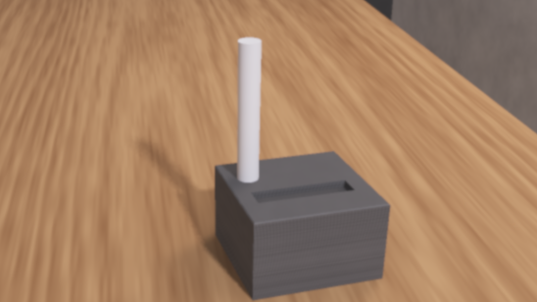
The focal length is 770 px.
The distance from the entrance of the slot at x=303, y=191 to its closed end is 0.4 cm.
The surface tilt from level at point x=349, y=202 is 0 deg.
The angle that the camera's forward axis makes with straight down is 67 deg.
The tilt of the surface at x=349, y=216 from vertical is 1 deg.
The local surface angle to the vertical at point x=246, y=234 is 0 deg.
